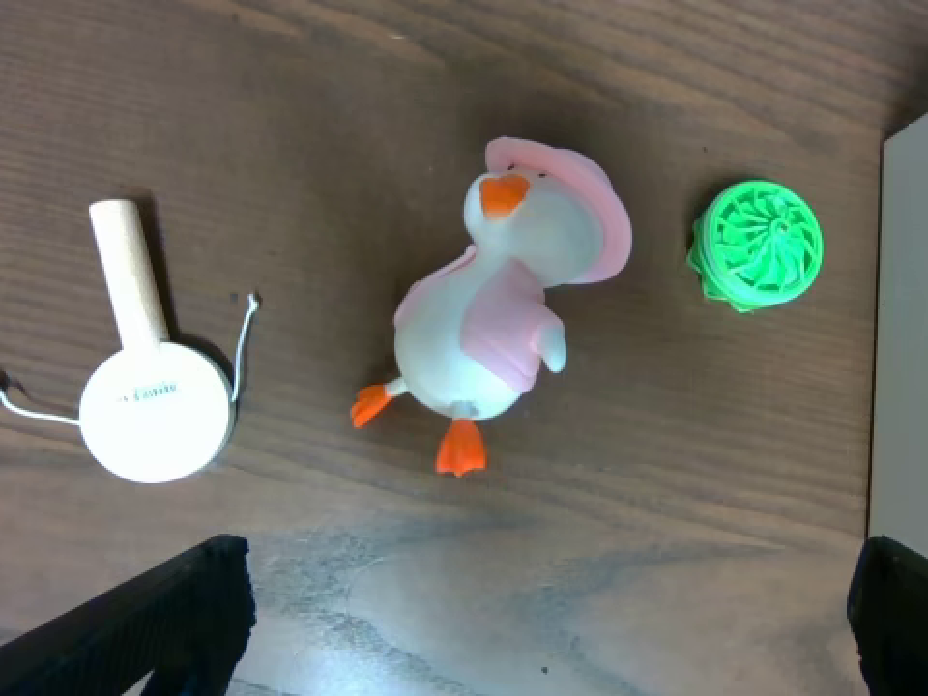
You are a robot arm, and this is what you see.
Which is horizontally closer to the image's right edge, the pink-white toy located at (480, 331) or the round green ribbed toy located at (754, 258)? the round green ribbed toy
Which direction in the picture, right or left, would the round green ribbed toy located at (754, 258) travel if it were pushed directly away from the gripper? right
